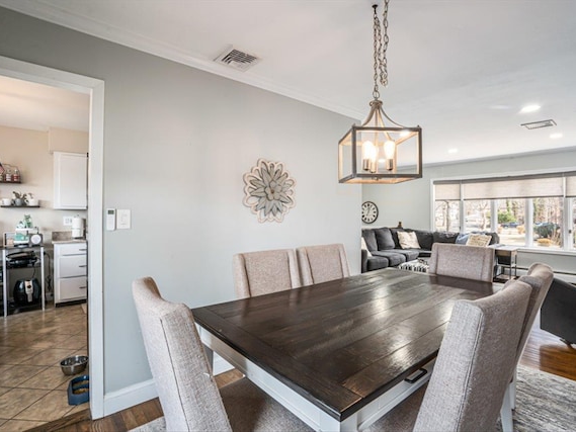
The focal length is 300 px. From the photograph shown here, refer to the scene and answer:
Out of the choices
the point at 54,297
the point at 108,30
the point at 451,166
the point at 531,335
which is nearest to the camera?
the point at 108,30

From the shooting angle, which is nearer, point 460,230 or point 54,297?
point 54,297

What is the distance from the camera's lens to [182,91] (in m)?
2.32

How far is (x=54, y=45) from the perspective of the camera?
1.85 m

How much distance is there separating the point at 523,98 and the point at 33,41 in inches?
162

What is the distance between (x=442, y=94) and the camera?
118 inches

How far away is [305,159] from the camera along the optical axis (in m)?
3.10

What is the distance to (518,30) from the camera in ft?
6.31

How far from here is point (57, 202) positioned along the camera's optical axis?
438 centimetres

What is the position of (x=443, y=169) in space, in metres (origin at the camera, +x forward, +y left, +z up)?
(7.06, -3.71, 1.10)

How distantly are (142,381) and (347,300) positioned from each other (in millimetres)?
1570

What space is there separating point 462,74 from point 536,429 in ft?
8.62

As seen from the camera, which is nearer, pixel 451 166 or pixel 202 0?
pixel 202 0

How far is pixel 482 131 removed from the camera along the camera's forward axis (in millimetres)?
4292

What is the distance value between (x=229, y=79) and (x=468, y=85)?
2199 millimetres

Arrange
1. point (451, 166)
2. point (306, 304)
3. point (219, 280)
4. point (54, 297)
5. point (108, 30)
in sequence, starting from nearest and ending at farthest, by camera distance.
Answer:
point (306, 304) < point (108, 30) < point (219, 280) < point (54, 297) < point (451, 166)

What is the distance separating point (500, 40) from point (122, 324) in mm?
3235

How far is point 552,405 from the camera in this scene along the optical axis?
1.98 m

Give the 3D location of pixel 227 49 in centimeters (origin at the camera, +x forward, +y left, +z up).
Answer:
(221, 44, 121)

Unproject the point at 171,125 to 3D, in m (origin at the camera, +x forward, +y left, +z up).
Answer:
(2.26, 0.86, 0.67)

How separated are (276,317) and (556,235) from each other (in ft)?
21.8

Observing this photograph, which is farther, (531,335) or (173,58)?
(531,335)

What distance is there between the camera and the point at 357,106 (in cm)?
338
